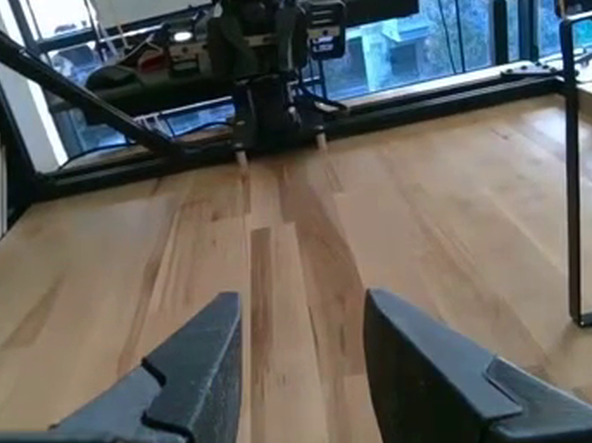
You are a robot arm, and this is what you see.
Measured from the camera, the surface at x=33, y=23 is 131.4 inches away.
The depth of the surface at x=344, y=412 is 12.8 inches.
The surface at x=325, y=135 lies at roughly 29.7 inches from the camera.
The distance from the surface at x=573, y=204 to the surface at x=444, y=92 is 19.6 inches.
